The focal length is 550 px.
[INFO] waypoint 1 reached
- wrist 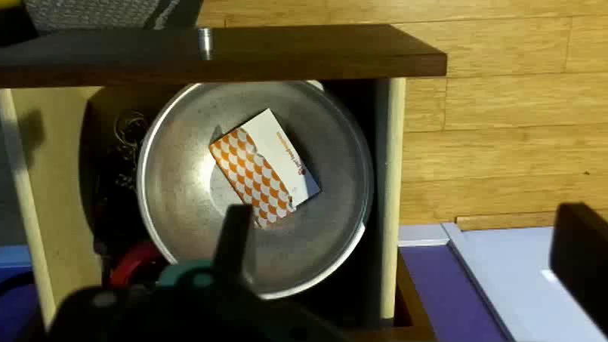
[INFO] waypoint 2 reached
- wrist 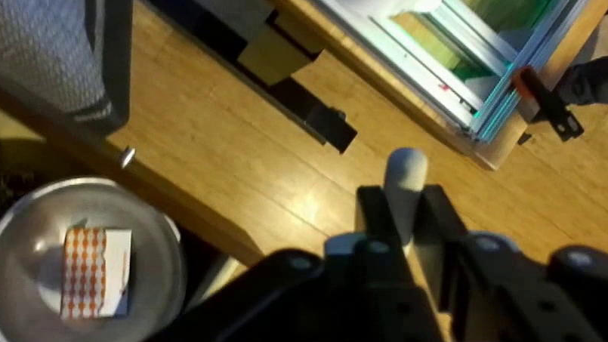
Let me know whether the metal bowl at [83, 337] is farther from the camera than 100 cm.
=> no
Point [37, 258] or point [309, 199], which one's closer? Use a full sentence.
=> The nearer to the camera, of point [309, 199] and point [37, 258], is point [37, 258].
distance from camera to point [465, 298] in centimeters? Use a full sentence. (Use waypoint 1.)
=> Point [465, 298] has a depth from the camera of 124.8 cm.
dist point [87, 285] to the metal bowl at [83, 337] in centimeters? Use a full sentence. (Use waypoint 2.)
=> A string stretched from point [87, 285] to the metal bowl at [83, 337] would measure 6.3 cm.
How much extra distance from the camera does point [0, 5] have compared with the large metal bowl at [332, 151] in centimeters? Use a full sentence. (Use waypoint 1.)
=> How much farther point [0, 5] is than the large metal bowl at [332, 151] from the camera: 57.4 cm.
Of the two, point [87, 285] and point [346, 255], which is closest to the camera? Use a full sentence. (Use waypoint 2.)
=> Between point [87, 285] and point [346, 255], the one that comes first in depth is point [346, 255].
